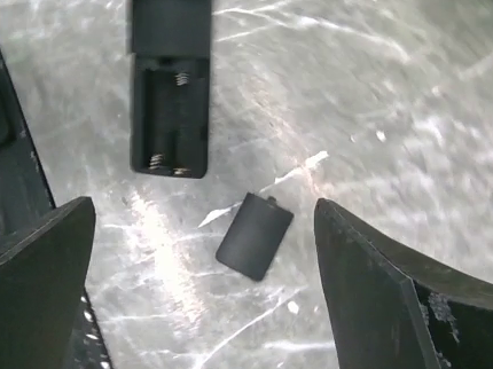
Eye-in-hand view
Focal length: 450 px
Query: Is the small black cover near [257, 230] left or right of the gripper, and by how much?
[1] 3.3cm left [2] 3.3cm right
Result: [2]
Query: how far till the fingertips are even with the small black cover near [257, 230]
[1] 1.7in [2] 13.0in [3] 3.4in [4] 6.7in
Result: [3]
